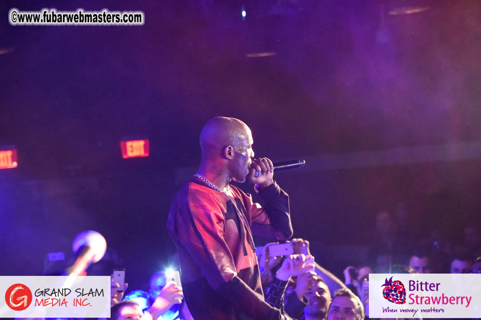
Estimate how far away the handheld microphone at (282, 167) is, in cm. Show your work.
Edges: (255, 172), (305, 161)
True size across the view ≈ 19.6 cm
Size in pixels = √((305 − 255)² + (172 − 161)²) = 51 px
Focal length ≈ 1540 px
Distance from the camera = focal length × true size ÷ size in pixels = 1540 × 19.6 ÷ 51 = 591.8 cm
